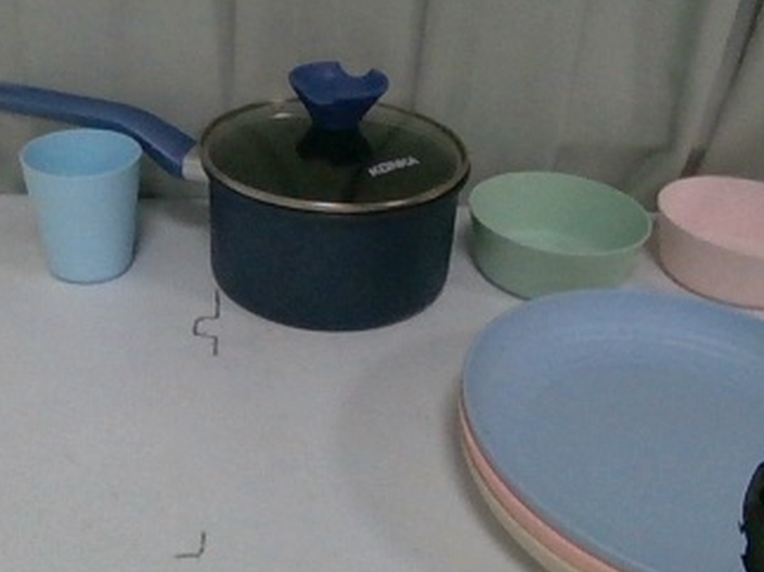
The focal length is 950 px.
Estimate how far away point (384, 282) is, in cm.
56.4
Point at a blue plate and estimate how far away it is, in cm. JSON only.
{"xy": [625, 410], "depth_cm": 50.1}
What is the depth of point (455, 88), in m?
0.655
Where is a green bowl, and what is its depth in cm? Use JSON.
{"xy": [564, 209], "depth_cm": 67.4}
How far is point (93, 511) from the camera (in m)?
0.445
